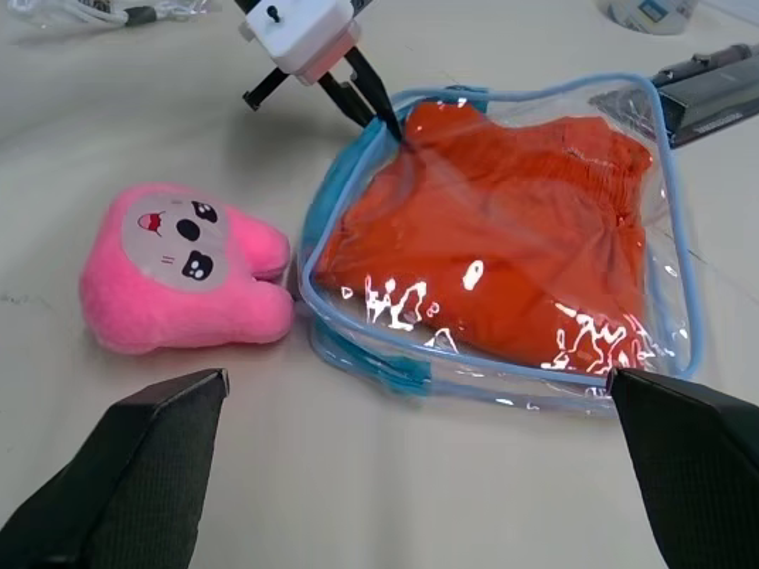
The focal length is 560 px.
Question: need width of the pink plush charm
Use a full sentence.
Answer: The pink plush charm is roughly 90 mm across.

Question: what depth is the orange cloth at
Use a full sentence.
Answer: The depth at the orange cloth is 291 mm.

